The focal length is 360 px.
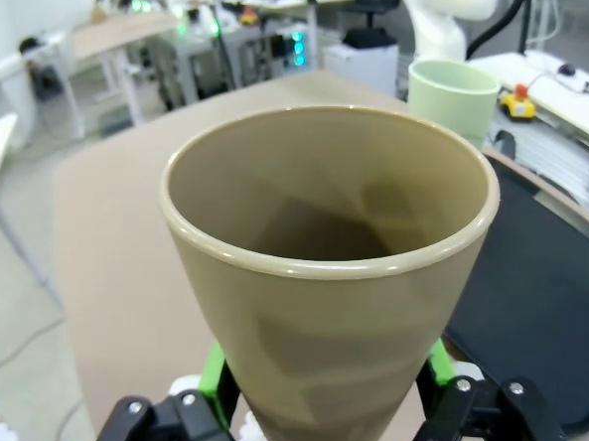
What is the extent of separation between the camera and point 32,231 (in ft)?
5.952

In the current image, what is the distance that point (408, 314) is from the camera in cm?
6.5

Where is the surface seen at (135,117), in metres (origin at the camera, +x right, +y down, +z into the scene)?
(-0.840, -0.543, 1.746)

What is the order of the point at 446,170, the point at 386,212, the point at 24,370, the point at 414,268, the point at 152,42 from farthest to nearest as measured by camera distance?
the point at 152,42
the point at 24,370
the point at 386,212
the point at 446,170
the point at 414,268

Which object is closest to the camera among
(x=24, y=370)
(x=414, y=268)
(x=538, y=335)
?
(x=414, y=268)

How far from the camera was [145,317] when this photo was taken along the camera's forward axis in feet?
1.029

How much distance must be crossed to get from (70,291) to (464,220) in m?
0.390

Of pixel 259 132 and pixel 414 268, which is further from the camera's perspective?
pixel 259 132

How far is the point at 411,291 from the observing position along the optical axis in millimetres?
60

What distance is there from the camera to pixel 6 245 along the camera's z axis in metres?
1.739

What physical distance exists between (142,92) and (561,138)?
3283 millimetres

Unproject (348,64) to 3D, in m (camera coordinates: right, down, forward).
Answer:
(0.309, -0.905, 1.958)

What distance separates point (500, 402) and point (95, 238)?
0.436 m

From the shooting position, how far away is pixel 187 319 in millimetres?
311

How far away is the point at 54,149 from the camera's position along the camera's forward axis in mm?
2600

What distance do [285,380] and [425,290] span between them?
4.1cm

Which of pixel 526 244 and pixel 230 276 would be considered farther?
pixel 526 244

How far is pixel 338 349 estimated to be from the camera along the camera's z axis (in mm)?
68

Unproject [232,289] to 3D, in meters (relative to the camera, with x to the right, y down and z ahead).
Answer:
(-0.011, 0.012, 0.064)

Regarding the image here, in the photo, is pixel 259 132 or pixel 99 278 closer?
pixel 259 132

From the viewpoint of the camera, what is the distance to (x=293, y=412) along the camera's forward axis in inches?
3.70

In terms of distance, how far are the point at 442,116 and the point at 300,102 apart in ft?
1.243

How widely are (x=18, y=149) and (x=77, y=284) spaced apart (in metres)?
3.468
